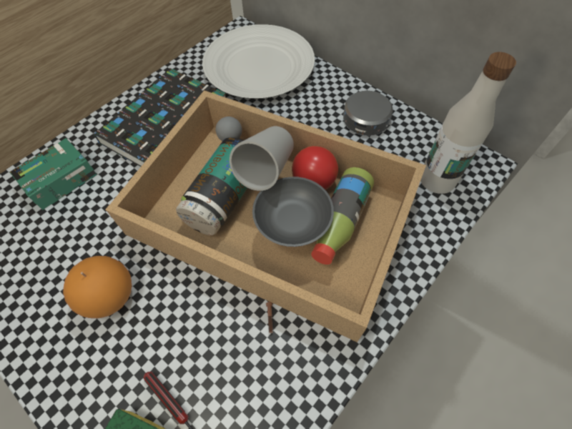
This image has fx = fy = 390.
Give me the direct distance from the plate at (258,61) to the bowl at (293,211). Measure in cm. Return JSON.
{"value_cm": 40.3}
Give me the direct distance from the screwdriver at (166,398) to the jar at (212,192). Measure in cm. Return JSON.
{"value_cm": 26.9}
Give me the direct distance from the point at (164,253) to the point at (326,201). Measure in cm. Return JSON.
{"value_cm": 25.6}
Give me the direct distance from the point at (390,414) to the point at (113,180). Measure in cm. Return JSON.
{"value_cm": 95.2}
